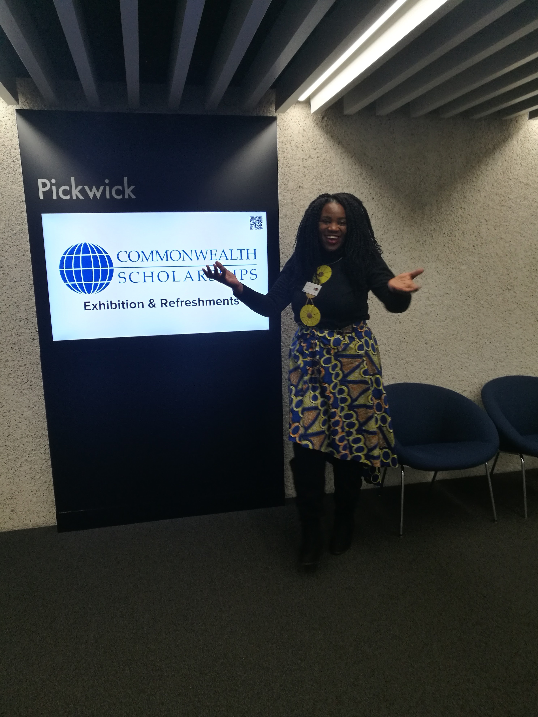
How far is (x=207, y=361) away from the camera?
2.99m

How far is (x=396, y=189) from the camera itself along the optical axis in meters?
3.21

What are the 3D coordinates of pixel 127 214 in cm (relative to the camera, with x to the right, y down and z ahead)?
(-85, -87, 278)

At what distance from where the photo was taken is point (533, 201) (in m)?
3.46

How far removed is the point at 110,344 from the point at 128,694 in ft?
5.92

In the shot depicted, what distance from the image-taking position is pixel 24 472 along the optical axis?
9.75ft

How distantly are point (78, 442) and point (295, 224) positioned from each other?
6.54ft

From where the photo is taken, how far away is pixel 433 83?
2.57 meters

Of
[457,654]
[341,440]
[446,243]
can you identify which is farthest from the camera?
[446,243]

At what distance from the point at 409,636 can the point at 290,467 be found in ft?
3.11

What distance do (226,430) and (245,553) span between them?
788mm

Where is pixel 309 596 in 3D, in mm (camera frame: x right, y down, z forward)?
(197, 1160, 2246)

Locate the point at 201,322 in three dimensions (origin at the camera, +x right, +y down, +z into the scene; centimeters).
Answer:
(-43, -23, 294)

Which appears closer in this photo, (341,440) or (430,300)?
(341,440)

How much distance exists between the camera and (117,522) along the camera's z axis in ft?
9.87

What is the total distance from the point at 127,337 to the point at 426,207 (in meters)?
2.24

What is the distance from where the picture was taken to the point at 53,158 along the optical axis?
2670mm

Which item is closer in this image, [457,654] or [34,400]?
[457,654]

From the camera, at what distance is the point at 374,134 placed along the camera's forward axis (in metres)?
3.12

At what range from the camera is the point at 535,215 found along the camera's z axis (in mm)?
3477

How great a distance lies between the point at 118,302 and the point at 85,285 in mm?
213

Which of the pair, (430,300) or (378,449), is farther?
(430,300)

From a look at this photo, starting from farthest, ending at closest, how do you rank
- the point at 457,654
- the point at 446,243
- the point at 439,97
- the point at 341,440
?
the point at 446,243, the point at 439,97, the point at 341,440, the point at 457,654
